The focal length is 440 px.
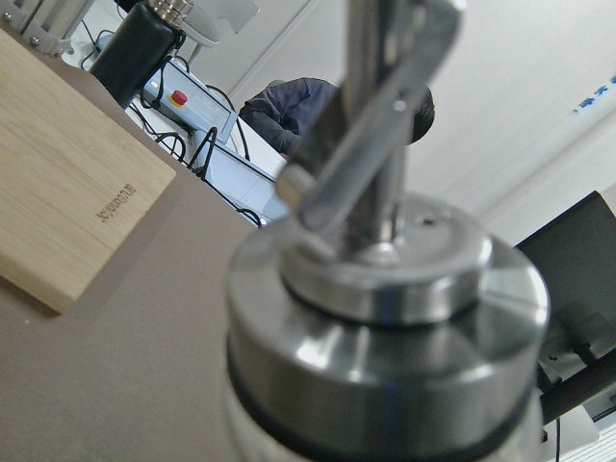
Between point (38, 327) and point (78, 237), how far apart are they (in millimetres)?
74

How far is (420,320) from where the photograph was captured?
0.440ft

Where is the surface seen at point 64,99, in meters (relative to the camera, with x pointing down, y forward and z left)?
(-0.125, 0.425, 0.235)

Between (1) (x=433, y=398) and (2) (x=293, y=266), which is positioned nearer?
(1) (x=433, y=398)

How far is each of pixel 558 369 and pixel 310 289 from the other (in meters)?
0.804

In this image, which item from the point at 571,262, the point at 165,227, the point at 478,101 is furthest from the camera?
the point at 478,101

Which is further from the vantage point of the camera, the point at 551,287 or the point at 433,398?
the point at 551,287

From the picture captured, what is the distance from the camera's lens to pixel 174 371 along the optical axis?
329 mm

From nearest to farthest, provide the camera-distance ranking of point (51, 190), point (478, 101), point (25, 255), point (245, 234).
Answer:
point (25, 255) → point (51, 190) → point (245, 234) → point (478, 101)

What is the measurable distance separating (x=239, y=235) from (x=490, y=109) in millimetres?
2227

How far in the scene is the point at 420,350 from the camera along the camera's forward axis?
12.9 centimetres

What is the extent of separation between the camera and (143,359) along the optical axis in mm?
315

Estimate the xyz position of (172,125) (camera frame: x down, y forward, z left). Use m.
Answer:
(-0.201, 0.858, 0.263)

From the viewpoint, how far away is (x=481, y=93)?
2.353 meters

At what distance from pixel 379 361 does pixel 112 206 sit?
1.031 feet

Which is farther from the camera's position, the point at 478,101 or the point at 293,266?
the point at 478,101

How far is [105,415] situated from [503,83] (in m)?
2.511

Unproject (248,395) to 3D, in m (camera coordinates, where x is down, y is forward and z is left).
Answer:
(0.053, 0.142, 0.019)

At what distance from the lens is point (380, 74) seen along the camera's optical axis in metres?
0.122

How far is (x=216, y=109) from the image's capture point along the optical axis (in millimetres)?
1012

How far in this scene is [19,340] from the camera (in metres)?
0.259

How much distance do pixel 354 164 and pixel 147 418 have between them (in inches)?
9.49

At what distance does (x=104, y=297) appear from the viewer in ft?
1.070
